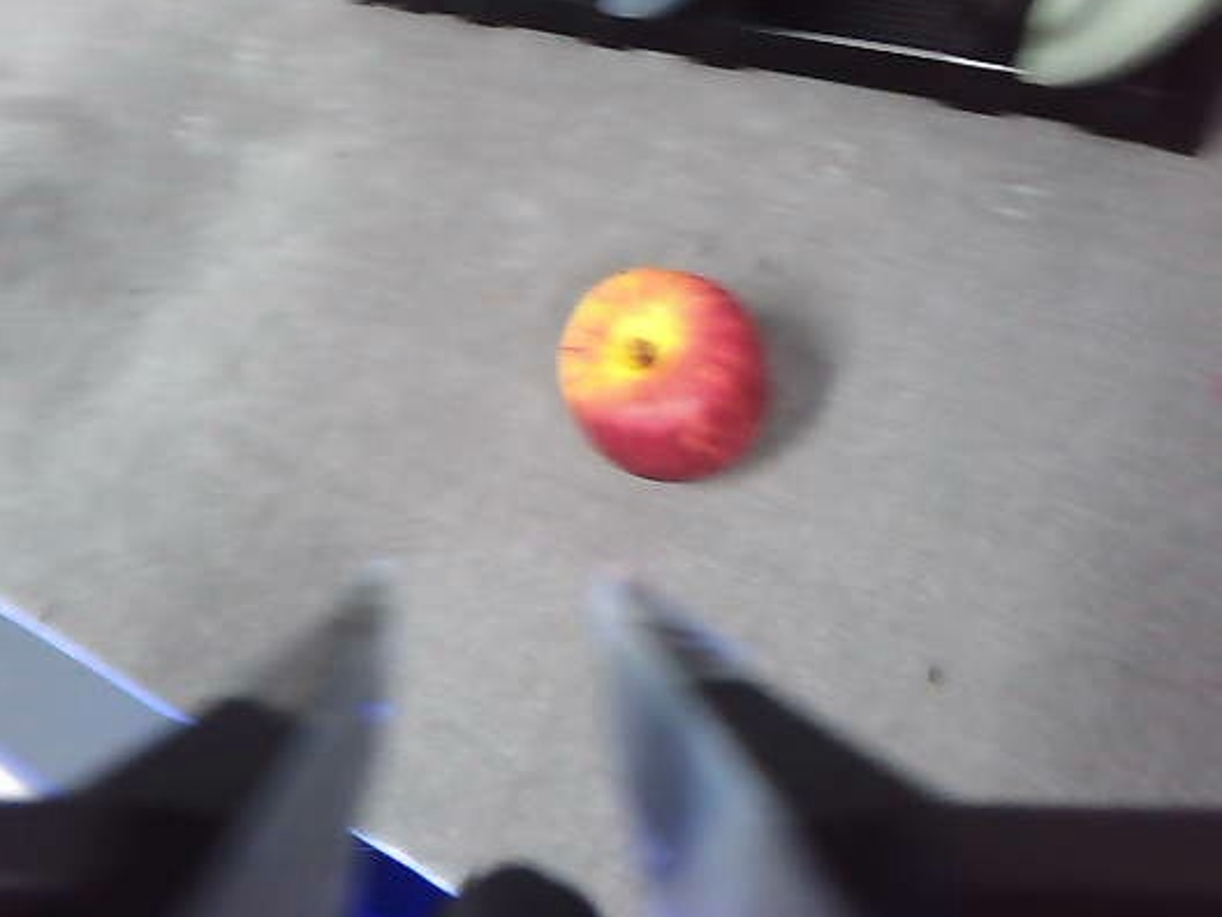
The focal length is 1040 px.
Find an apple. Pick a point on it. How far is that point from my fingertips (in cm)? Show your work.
Where the fingertips would meet: at (498, 598), depth: about 13.4 cm
Apple: at (663, 383), depth: about 33.5 cm
Ahead = object depth - fingertip depth = 33.5 - 13.4 = 20.1 cm
Right of the fingertips: about 5.3 cm
Down from the fingertips: about -3.0 cm
Total distance = sqrt(ahead^2 + right^2 + down^2) = sqrt(20.1^2 + 5.3^2 + (-3.0)^2) = 21.0 cm
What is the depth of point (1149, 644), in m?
0.318
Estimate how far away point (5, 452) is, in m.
0.496
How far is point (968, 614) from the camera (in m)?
0.337
